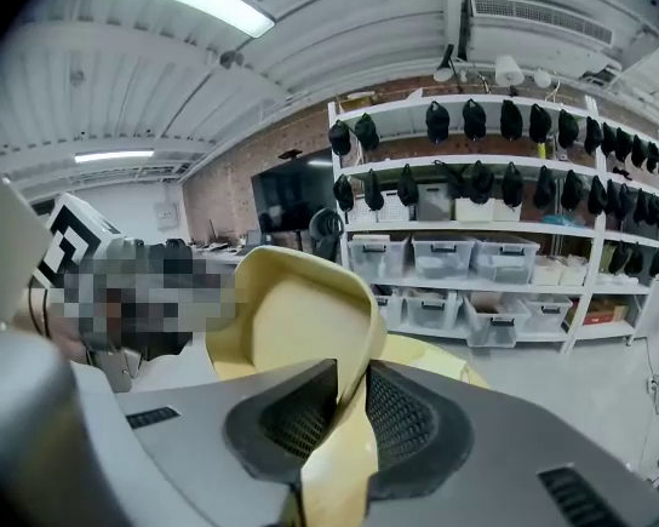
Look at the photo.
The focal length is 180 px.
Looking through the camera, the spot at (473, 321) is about 992 mm away.
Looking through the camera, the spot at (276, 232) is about 2116 mm away.
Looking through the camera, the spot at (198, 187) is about 3612 mm away.
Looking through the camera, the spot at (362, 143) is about 1151 mm away.
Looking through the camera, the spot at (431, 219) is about 1080 mm away.
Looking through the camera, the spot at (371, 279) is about 1413 mm away.
